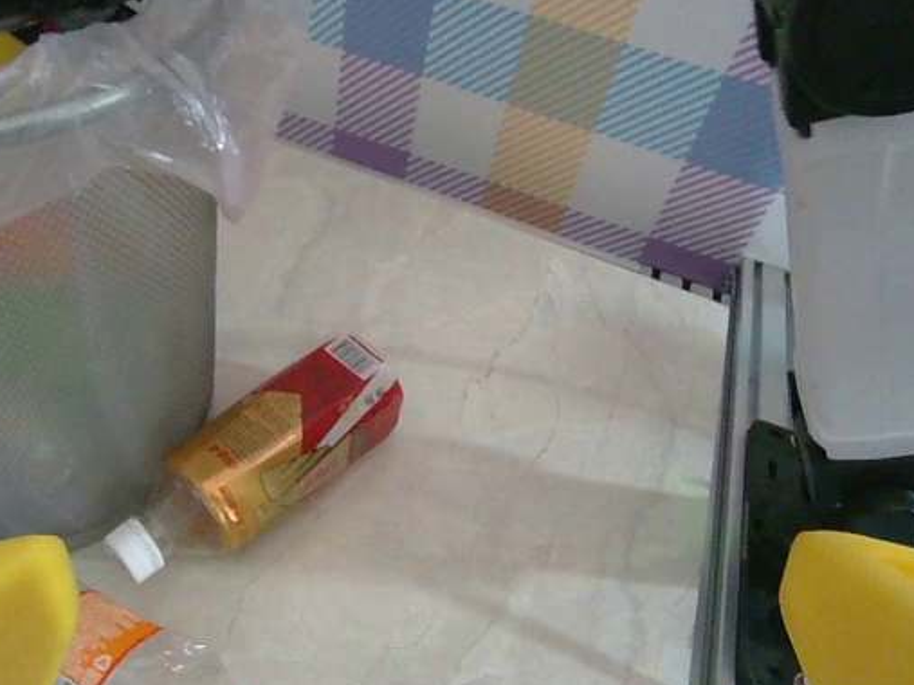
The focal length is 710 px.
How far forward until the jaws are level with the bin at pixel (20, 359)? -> Still 17.8 cm.
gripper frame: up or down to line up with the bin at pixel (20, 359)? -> To aim directly at the bin at pixel (20, 359), the end effector must shift, in its own frame, down.
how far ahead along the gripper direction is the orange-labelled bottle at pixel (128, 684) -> Roughly 13.3 cm ahead of the tips.
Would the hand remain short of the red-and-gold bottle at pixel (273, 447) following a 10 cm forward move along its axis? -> Yes.
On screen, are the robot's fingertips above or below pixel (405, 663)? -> The robot's fingertips appear above pixel (405, 663) in the 2D image.
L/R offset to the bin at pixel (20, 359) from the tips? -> Approximately 16.3 cm to the left.
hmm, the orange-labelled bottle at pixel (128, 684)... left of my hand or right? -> The orange-labelled bottle at pixel (128, 684)? left.
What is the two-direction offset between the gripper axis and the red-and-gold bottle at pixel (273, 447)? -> The in-plane displacement from the gripper axis to the red-and-gold bottle at pixel (273, 447) amounts to 8.2 cm to the left and 16.7 cm down.
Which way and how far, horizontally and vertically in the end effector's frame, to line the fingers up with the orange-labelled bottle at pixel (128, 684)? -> Go 12.7 cm to the left and 20.7 cm down.
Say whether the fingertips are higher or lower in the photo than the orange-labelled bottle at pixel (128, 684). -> The fingertips are higher in the photo.
